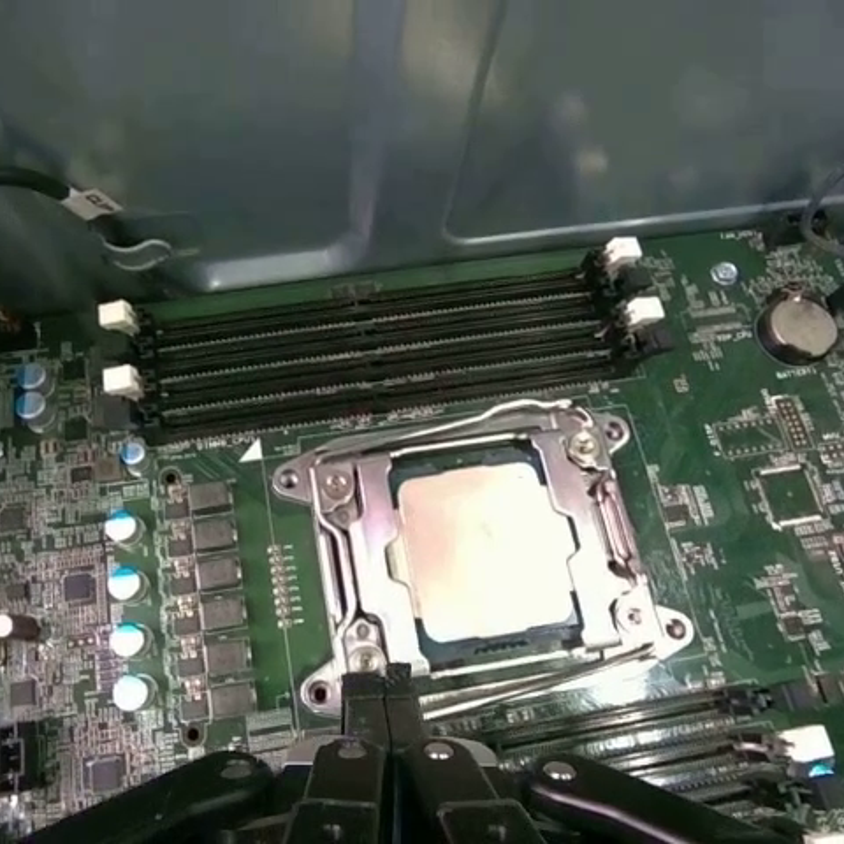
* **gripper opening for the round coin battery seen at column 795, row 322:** 1 inch
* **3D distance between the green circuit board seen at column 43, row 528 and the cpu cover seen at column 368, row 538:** 3 inches
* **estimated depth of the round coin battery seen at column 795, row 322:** 8 inches
